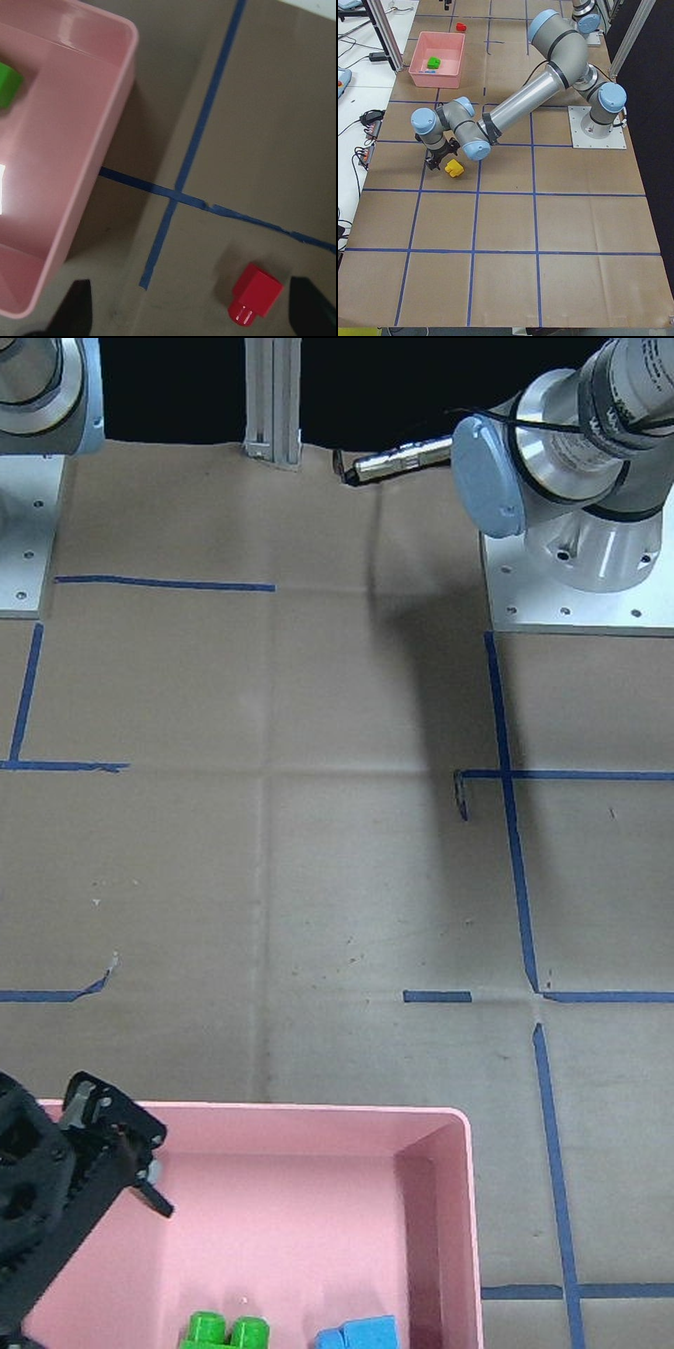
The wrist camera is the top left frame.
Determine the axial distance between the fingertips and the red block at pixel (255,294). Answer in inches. 5.9 in
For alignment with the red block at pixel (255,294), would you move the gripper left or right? Right
